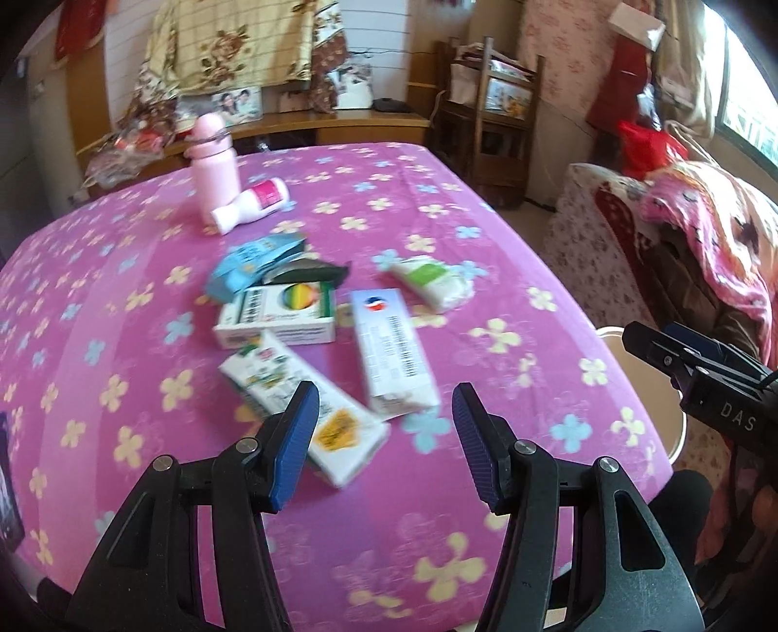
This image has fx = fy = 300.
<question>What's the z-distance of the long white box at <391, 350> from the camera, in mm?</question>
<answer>Close to 233 mm.</answer>
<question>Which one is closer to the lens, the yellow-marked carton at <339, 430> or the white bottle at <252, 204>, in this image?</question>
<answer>It's the yellow-marked carton.</answer>
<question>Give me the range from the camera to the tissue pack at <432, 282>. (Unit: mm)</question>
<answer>Roughly 292 mm from the viewpoint.</answer>
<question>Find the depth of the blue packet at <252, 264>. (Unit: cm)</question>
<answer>It's roughly 25.7 cm from the lens.</answer>
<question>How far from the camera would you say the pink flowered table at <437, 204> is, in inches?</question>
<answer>It's about 18.0 in away.</answer>
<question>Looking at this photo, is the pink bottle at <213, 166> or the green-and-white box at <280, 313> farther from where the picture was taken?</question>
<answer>My answer is the pink bottle.</answer>
